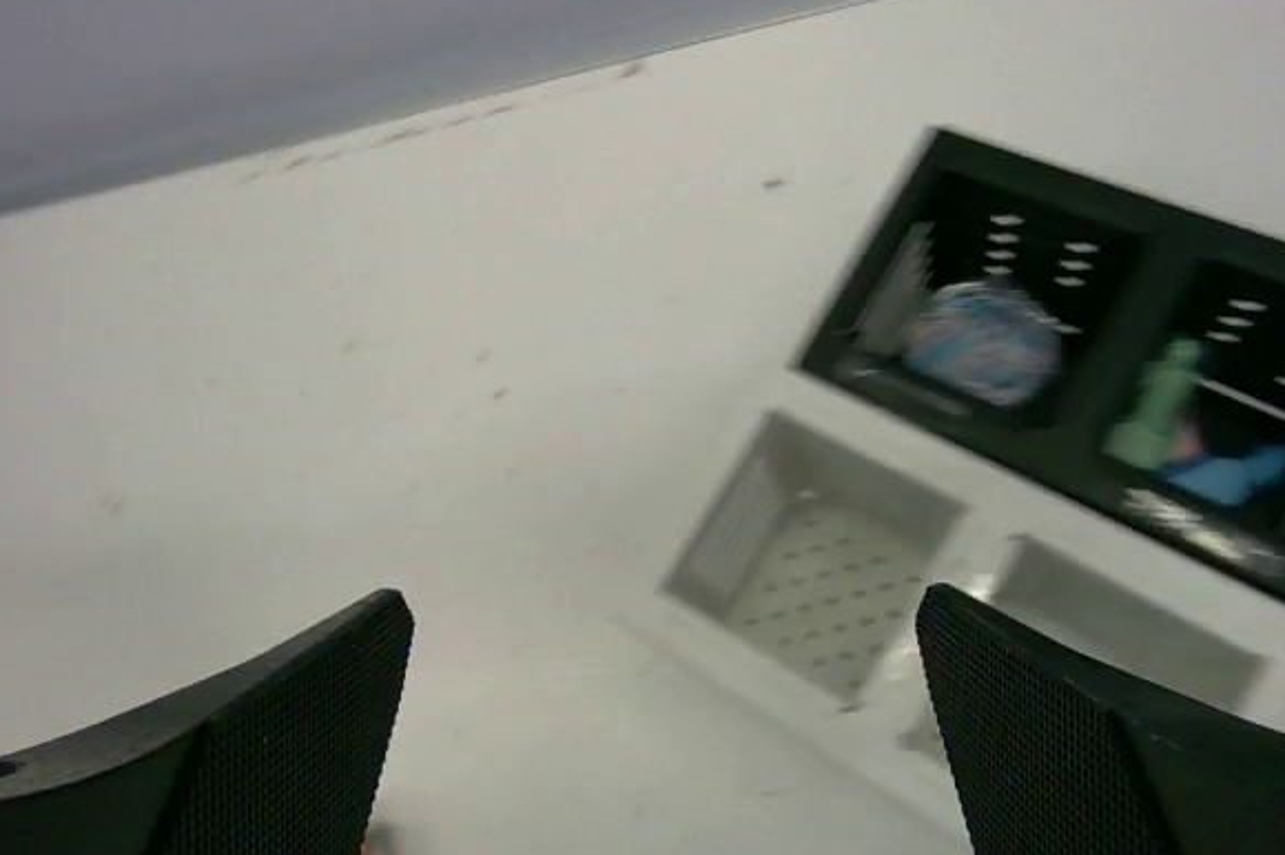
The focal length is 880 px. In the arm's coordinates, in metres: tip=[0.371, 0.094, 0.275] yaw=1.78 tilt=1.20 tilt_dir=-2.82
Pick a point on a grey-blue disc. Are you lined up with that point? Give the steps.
Grey-blue disc: pixel (989, 344)
Spot straight below the gripper: (796, 668)
Error right in the image ~ 0.076 m
Error up in the image ~ 0.126 m
Image right, in the arm's axes = (cos(yaw), sin(yaw)) = (cos(1.78), sin(1.78)) = (-0.208, 0.978)
Image up, in the arm's axes = (-sin(yaw), cos(yaw)) = (-0.978, -0.208)
Move = error right * image right + error up * image up = 0.076 * (-0.208, 0.978) + 0.126 * (-0.978, -0.208) = (-0.139, 0.048) m
Target = tip + move = (0.371, 0.094) + (-0.139, 0.048) = (0.232, 0.142) m
Length of the move = sqrt((-0.139)**2 + 0.048**2) = 0.147 m
Lined up (within 0.02 m)? 0.147 >= 0.02, so no
